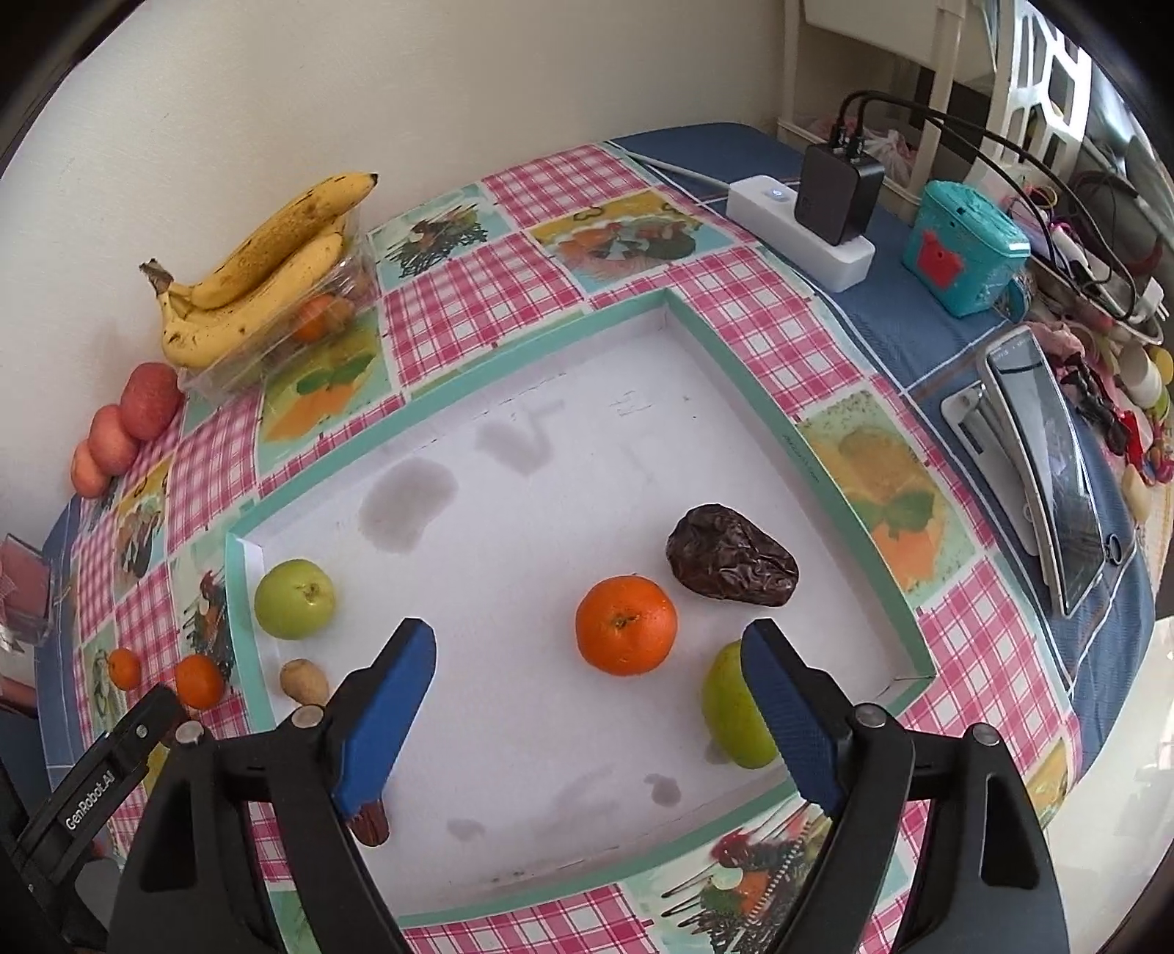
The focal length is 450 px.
Which wording, closer to or farther from, turns 'the orange at (x=625, y=621) is ___ the lens than the white power strip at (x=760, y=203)' into a correct statement?
(1) closer to
(2) farther from
Answer: (1)
First claim: the white power strip is nearer the camera than the wrinkled dark fruit at (x=719, y=555). Second claim: the wrinkled dark fruit at (x=719, y=555) is nearer the camera than the white power strip. Which is false, the first claim or the second claim?
(1) the first claim
(2) the second claim
Answer: (1)
